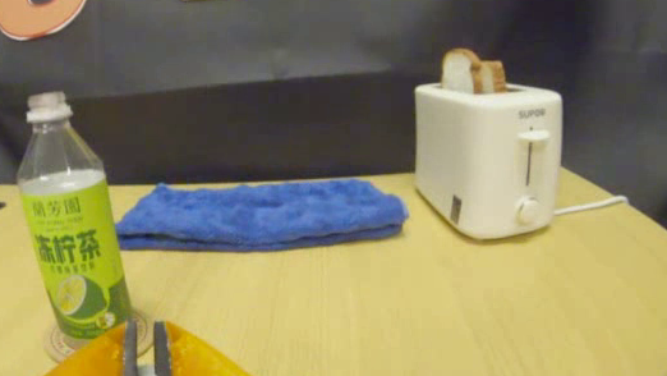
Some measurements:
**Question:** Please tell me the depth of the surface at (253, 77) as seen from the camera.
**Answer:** 0.570 m

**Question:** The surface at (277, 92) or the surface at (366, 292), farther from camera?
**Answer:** the surface at (277, 92)

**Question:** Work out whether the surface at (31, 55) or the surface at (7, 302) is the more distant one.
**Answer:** the surface at (31, 55)

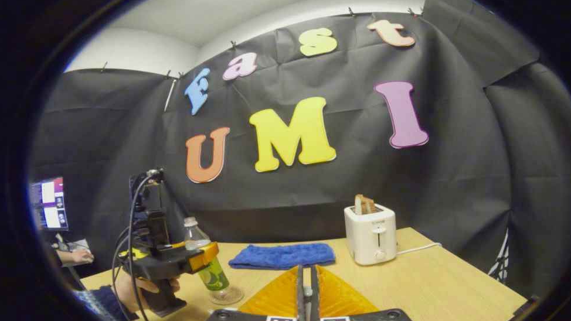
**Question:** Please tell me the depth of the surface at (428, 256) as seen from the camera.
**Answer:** 0.319 m

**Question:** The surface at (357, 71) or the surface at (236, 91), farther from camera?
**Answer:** the surface at (236, 91)

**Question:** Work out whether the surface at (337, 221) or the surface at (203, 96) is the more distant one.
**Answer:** the surface at (203, 96)

